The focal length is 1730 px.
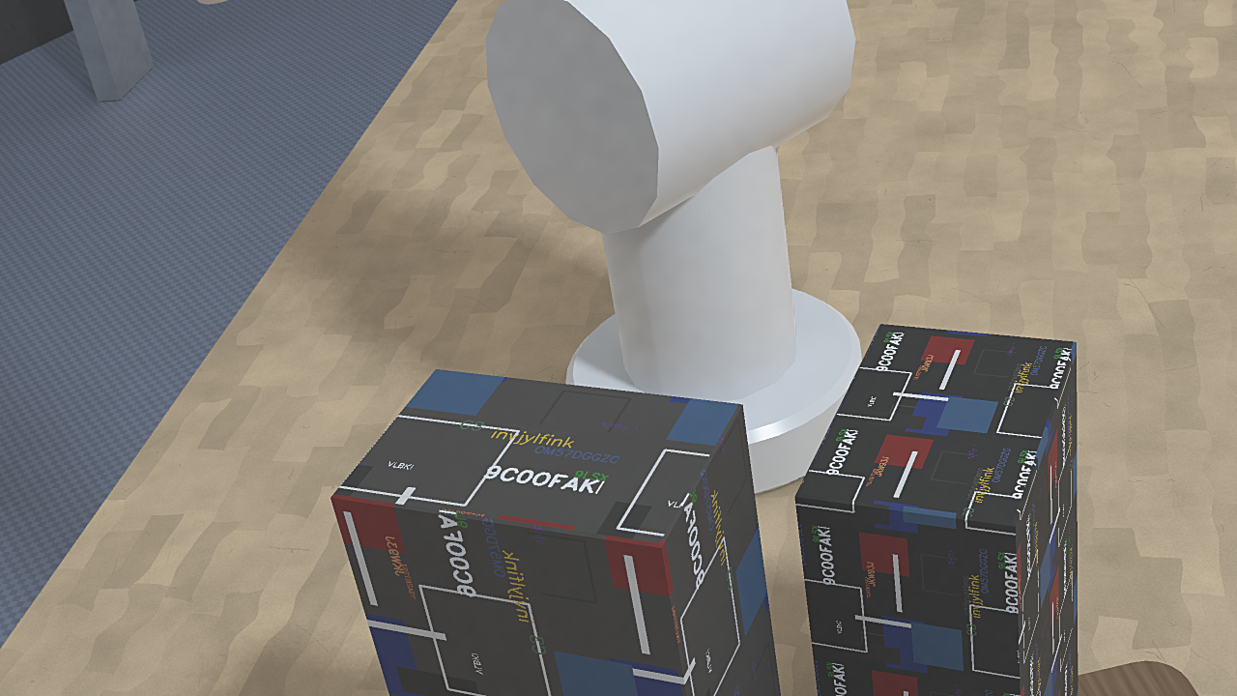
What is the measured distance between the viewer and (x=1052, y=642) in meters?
0.563

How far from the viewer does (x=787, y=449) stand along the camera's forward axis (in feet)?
2.485

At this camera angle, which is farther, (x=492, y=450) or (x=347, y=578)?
(x=347, y=578)

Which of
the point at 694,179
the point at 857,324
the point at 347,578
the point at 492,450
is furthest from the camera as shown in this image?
the point at 857,324

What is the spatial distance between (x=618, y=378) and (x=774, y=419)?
0.273 feet

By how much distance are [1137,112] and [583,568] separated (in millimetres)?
669

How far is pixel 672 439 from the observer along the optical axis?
0.484m

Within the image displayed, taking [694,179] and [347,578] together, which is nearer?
[694,179]

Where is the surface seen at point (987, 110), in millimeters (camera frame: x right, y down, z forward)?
(223, -144, 1049)

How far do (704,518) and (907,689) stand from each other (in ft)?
0.341

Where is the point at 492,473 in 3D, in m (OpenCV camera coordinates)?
(-0.035, 0.035, 0.483)

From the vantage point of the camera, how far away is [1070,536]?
577 millimetres

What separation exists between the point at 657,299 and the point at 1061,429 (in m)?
0.246

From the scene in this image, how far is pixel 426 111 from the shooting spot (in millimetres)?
1168

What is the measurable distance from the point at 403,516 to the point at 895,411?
0.156 metres

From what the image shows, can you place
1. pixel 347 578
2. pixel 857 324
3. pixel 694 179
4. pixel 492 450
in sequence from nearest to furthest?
1. pixel 492 450
2. pixel 694 179
3. pixel 347 578
4. pixel 857 324

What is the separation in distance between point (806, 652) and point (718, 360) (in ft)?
0.467

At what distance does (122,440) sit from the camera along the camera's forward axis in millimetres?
2153

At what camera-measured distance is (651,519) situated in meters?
0.455

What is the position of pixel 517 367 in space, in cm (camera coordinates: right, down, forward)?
(-5.2, 1.0, 88.5)

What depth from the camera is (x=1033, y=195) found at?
0.954m

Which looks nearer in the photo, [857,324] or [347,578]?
[347,578]

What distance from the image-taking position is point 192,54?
322.4cm
